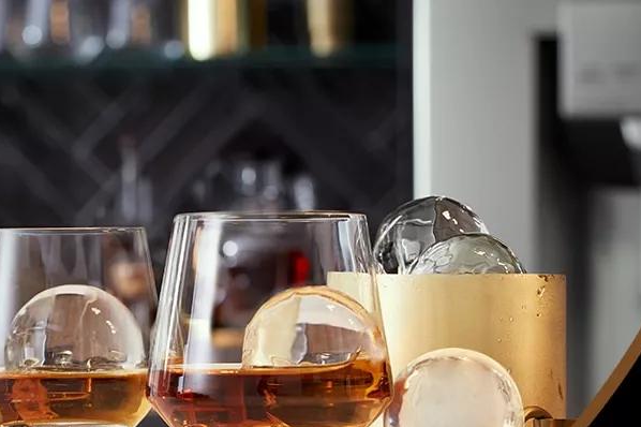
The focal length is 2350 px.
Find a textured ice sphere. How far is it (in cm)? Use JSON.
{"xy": [311, 329], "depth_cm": 95.5}
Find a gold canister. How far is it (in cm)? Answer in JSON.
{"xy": [483, 329], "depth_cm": 100.1}
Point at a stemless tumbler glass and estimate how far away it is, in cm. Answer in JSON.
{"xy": [269, 333], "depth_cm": 95.7}
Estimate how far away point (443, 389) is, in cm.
92.7
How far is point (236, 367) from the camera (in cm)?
95.4
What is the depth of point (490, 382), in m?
0.92
